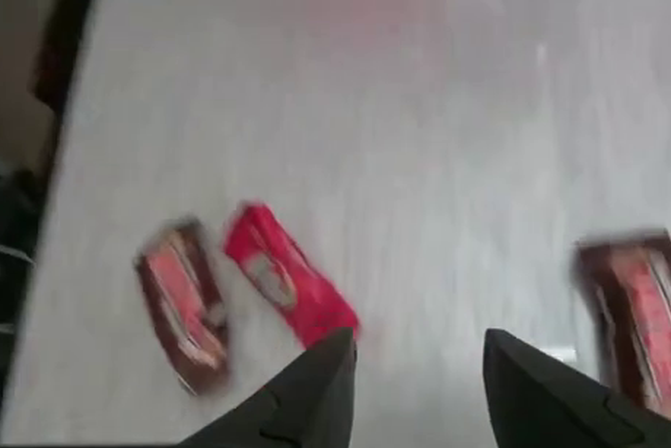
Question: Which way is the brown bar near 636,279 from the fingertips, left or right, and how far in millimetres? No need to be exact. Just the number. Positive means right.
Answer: +94

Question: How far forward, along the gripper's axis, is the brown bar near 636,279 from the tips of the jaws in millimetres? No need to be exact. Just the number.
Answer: 79

